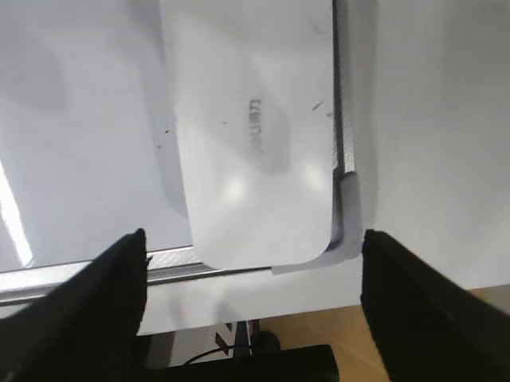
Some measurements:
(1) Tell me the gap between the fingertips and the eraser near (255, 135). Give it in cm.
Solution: roughly 4.9 centimeters
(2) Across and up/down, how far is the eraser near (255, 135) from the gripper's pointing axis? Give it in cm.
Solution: right 0.2 centimeters, up 2.6 centimeters
